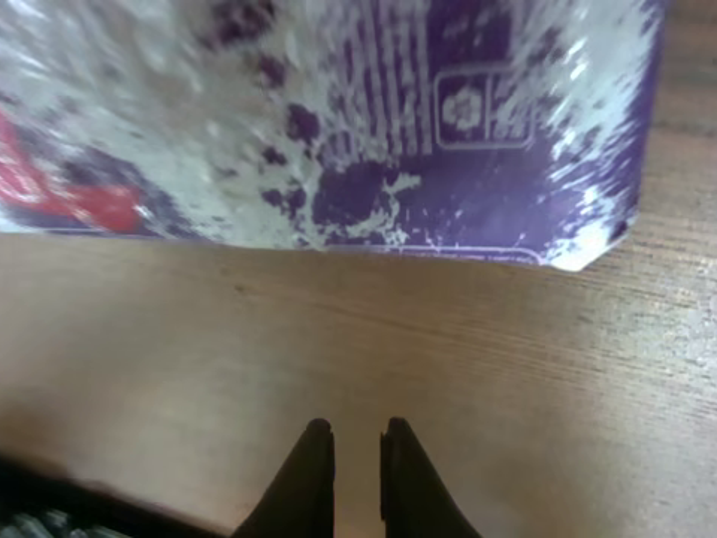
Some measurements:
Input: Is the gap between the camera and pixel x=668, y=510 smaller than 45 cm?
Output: Yes.
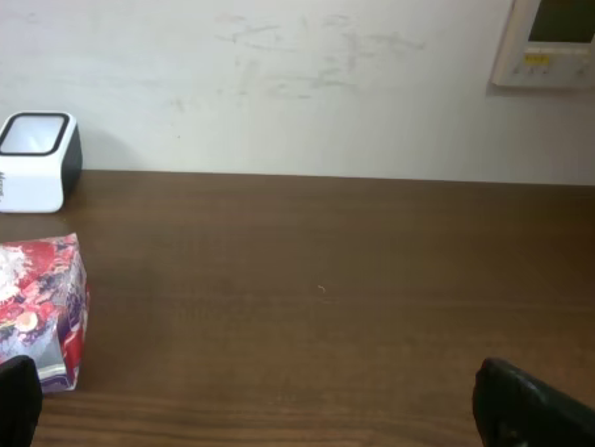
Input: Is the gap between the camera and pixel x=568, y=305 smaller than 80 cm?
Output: Yes.
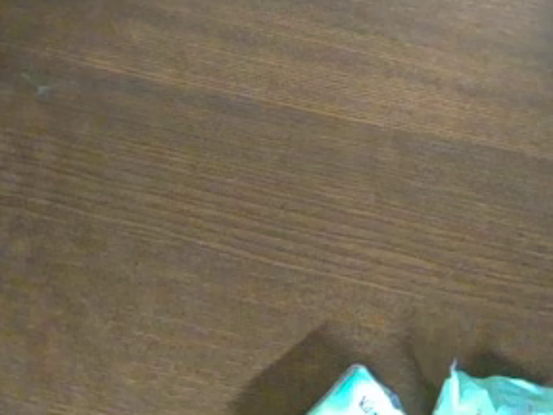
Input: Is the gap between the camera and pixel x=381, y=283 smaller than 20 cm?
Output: No.
